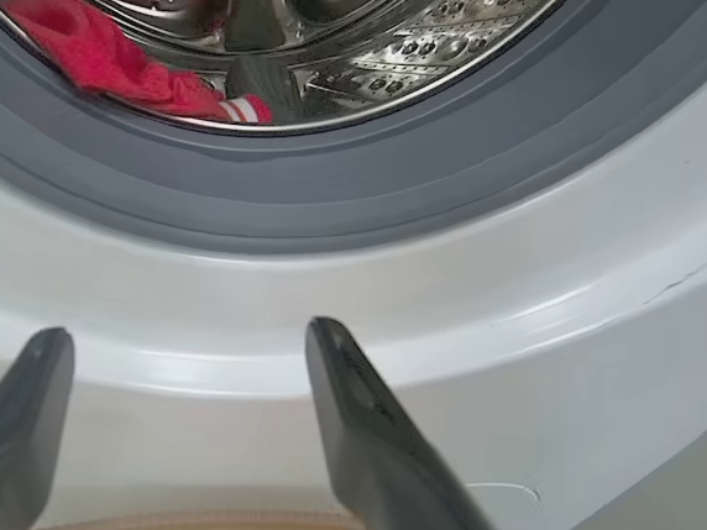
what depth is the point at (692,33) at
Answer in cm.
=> 21.0 cm
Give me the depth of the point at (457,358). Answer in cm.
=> 29.5 cm
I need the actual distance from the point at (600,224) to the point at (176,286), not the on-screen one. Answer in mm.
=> 172 mm
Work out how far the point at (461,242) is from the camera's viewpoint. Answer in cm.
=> 26.2 cm
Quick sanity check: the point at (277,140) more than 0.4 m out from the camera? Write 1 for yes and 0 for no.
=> 0
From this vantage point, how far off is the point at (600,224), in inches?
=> 10.5 in
